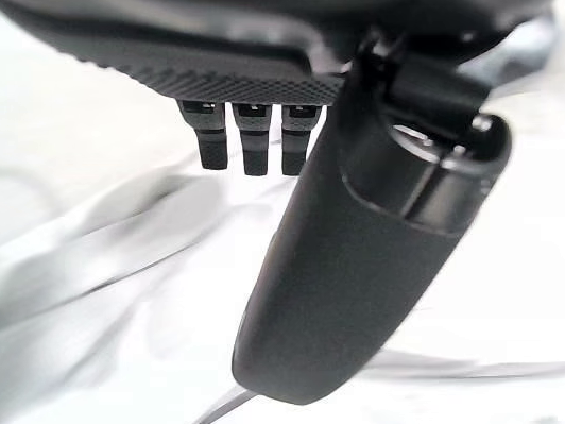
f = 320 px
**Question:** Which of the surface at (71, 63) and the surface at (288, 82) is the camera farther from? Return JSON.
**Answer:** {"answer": "surface at (71, 63)"}

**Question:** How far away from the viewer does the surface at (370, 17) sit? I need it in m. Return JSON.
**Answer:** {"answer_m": 0.045}

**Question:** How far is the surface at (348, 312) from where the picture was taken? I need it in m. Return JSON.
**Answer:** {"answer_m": 0.061}

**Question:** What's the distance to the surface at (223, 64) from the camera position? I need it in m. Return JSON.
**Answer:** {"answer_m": 0.056}

